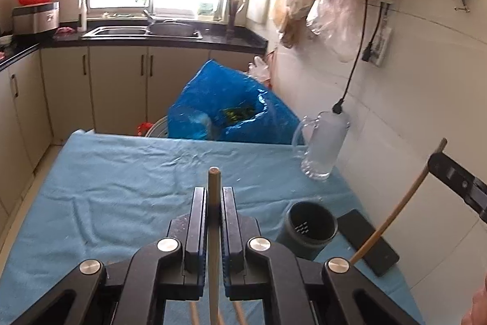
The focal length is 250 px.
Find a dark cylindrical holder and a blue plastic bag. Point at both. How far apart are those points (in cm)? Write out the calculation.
Dark cylindrical holder: at (308, 224), depth ~ 36.7 cm
Blue plastic bag: at (198, 116), depth ~ 86.0 cm
Gap in the image plane ~ 28.3 cm
Depth gap = 86.0 - 36.7 = 49.3 cm
Distance = sqrt(gap in the image plane**2 + depth gap**2) = sqrt(28.3**2 + 49.3**2) = 56.8 cm
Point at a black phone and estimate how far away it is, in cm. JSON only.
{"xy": [356, 228], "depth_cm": 43.1}
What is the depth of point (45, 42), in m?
1.271
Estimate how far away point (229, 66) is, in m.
1.516
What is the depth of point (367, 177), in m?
0.624
